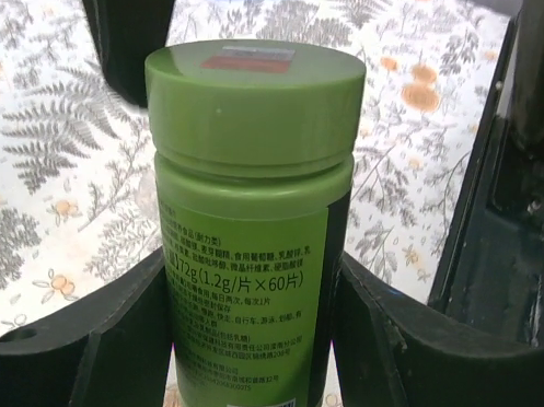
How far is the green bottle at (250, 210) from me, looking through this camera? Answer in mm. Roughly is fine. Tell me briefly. Looks like 86 millimeters.
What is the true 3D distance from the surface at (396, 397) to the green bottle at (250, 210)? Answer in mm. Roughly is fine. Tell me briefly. I'd say 43 millimeters.
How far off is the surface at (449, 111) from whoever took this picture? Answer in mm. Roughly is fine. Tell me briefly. Looks like 441 millimeters.
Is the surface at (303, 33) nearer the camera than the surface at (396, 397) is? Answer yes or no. no
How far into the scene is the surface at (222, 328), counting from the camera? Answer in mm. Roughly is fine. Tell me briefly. That's 102 millimeters.
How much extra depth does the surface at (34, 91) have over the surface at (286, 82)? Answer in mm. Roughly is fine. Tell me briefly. Something like 296 millimeters.
